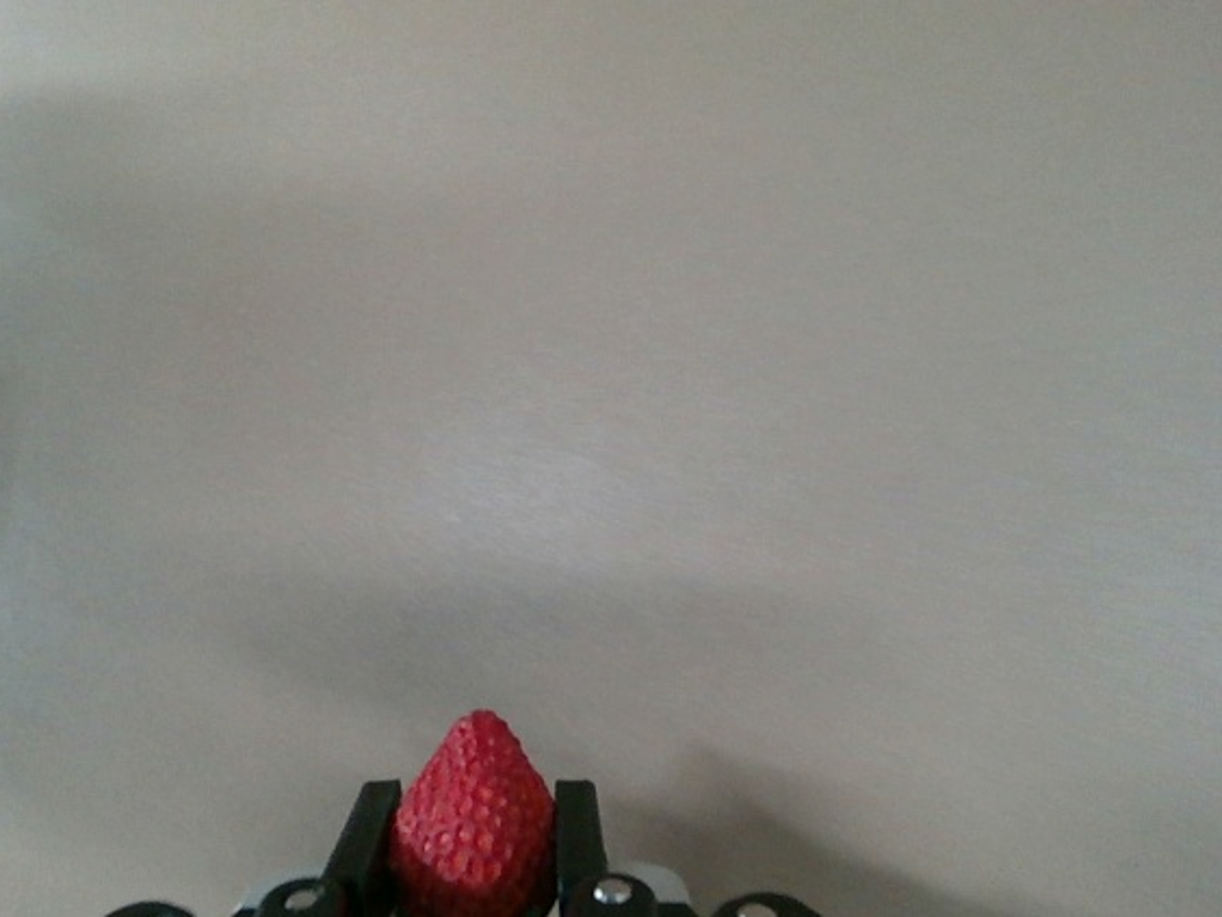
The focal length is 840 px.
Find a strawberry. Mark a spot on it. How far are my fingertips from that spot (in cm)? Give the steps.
Where the fingertips would meet: pixel (478, 829), depth ~ 16.4 cm
Strawberry: pixel (473, 833), depth ~ 13.5 cm
Forward = object depth - fingertip depth = 13.5 - 16.4 = -2.9 cm
Right of the fingertips ~ 0.1 cm
Down from the fingertips ~ -1.0 cm
Straight-line distance = sqrt(forward**2 + right**2 + down**2) = sqrt((-2.9)**2 + 0.1**2 + (-1.0)**2) = 3.1 cm
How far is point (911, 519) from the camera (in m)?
0.179
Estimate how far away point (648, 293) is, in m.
0.209
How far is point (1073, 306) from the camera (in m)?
0.171
